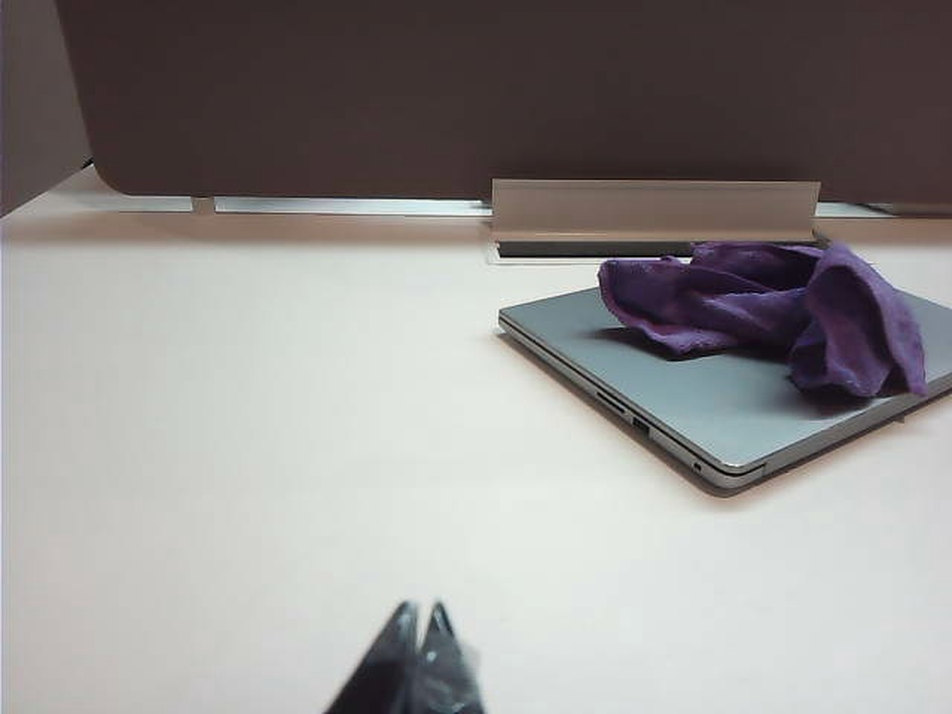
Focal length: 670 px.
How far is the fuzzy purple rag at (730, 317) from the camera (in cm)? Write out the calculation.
True span ~ 19.3 cm
Edge pixels: (615, 316), (916, 321)
Span in the image = sqrt((916 - 615)**2 + (321 - 316)**2) = 301 px
Depth = focal length * true span / span in the image = 670 * 19.3 / 301 = 43.0 cm
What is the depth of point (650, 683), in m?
0.26
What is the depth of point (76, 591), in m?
0.29
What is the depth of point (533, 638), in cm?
27.8
